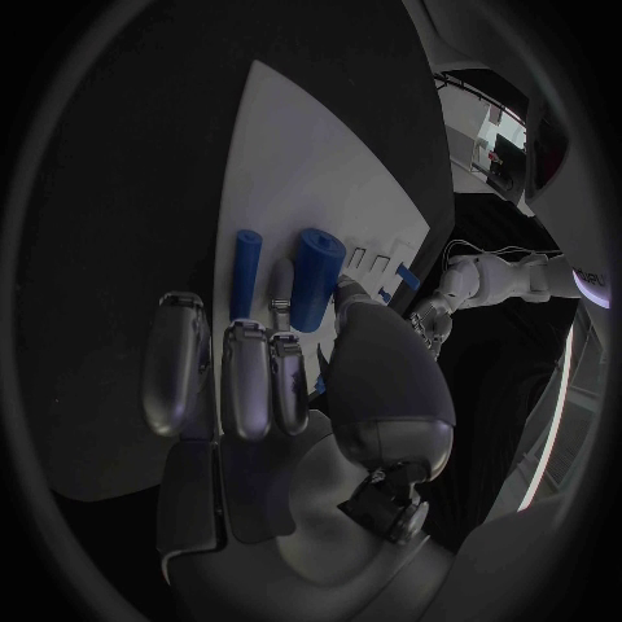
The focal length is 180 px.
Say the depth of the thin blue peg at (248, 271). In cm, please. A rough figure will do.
9 centimetres
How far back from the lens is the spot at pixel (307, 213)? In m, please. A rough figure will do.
0.11 metres
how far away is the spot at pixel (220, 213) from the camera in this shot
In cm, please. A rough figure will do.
7 centimetres
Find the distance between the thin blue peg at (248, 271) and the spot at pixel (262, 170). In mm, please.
43 millimetres
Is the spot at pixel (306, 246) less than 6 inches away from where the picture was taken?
yep
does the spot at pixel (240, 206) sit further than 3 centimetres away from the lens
yep
